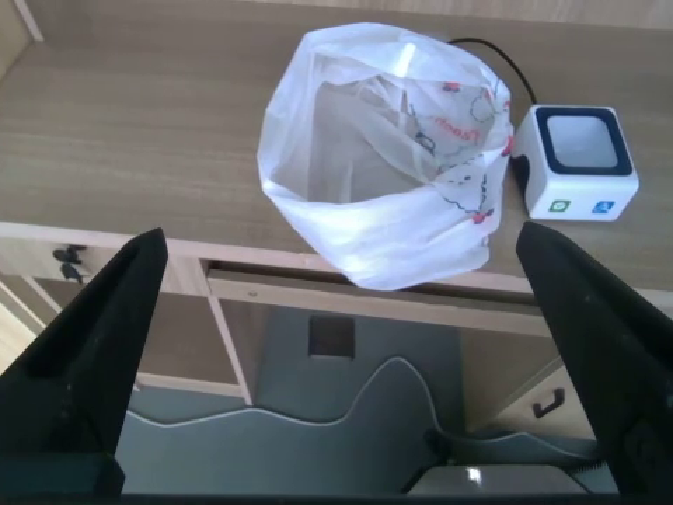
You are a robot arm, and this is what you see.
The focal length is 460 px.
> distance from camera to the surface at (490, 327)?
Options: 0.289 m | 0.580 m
0.580 m
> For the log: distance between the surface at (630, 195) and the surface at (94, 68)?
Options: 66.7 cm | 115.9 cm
66.7 cm
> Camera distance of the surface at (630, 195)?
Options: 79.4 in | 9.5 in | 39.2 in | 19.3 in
19.3 in
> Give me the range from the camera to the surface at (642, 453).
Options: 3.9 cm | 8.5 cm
8.5 cm
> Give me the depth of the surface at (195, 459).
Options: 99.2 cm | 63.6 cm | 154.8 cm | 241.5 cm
99.2 cm
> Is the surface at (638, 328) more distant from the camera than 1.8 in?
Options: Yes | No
Yes
